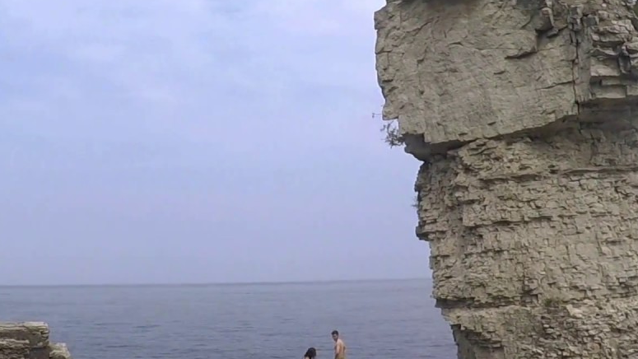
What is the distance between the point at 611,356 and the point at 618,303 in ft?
2.83

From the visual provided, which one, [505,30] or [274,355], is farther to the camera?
[274,355]

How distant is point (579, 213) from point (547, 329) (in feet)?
6.44

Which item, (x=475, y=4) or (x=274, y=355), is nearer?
(x=475, y=4)

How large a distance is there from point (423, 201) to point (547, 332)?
3447mm

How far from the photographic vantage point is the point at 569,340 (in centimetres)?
1357

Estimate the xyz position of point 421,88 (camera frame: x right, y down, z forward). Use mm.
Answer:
(1800, -1614, 15107)

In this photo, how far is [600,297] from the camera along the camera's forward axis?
45.4 feet

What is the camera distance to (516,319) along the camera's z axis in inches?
552

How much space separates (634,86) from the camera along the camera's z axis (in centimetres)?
1364

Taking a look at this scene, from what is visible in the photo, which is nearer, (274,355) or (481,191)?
(481,191)

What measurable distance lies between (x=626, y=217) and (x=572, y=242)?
1.11m

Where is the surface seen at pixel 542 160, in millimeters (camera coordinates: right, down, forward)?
(3682, -320, 14213)

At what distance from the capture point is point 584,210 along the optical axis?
1408cm

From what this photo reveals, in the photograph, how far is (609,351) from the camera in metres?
13.7

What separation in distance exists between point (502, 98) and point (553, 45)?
1153 mm

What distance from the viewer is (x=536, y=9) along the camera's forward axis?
14.0 meters

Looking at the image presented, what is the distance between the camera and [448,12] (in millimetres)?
14817

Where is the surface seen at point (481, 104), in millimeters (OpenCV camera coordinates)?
(2738, -1258, 14447)

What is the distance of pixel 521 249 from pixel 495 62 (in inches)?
122

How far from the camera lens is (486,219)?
14272 millimetres
